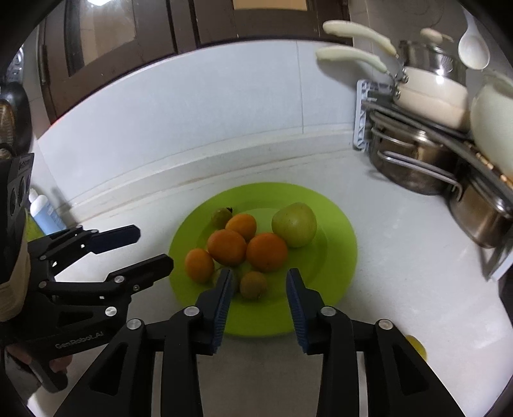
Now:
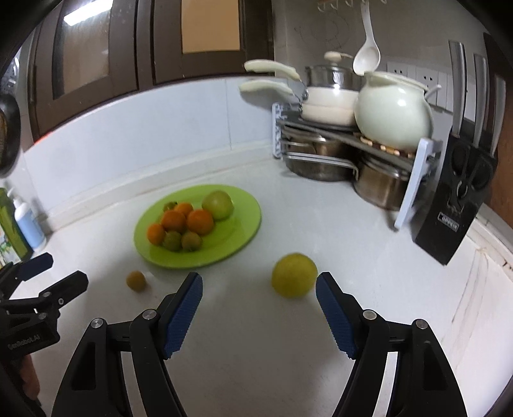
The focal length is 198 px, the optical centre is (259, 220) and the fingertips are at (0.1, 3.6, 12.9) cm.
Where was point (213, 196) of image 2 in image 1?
[291, 213]
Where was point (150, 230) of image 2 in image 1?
[190, 257]
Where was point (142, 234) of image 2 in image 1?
[181, 255]
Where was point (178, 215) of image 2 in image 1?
[235, 240]
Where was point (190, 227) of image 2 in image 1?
[254, 261]
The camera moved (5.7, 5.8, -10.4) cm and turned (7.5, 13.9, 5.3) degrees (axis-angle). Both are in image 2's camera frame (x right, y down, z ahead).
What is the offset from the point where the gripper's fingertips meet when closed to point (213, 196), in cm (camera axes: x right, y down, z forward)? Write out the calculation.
Match in image 1: (291, 213)
Lens distortion: small
With the camera's turn undone = (291, 213) rotated by (-7.5, -13.9, -5.3) degrees = (243, 238)
Shift in y = 238 − 196 = 42 px
Pixels from centre = 238 − 220 = 18 px
Depth = (focal length × move down − pixels from centre × move ahead) / shift = (198 × 5.8 − 18 × (-10.4)) / 42 = (1148.4 − (-187.2)) / 42 = 1335.6 / 42 = 31.8 cm
Right of the camera ≈ -7.6 cm
Down from the camera ≈ -4.0 cm
Offset = (right, down, depth) − fingertips = (-7.6, -4.0, 31.8) − (0.1, 3.6, 12.9) = (-7.7, -7.6, 18.9) cm
Would closing now pinch that exact spot? no
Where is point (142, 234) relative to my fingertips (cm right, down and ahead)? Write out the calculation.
Match in image 1: (181, 255)
Lens distortion: significant, but it mostly cancels in the depth
With the camera's turn undone = (181, 255) rotated by (-7.5, -13.9, -5.3) degrees = (120, 301)
Shift in y = 301 − 234 = 67 px
Pixels from centre = 301 − 220 = 81 px
Depth = (focal length × move down − pixels from centre × move ahead) / shift = (198 × 5.8 − 81 × (-10.4)) / 67 = (1148.4 − (-842.4)) / 67 = 1990.8 / 67 = 29.7 cm
Right of the camera ≈ -20.0 cm
Down from the camera ≈ 2.2 cm
Offset = (right, down, depth) − fingertips = (-20.0, 2.2, 29.7) − (0.1, 3.6, 12.9) = (-20.1, -1.4, 16.8) cm
Would closing now pinch that exact spot? no
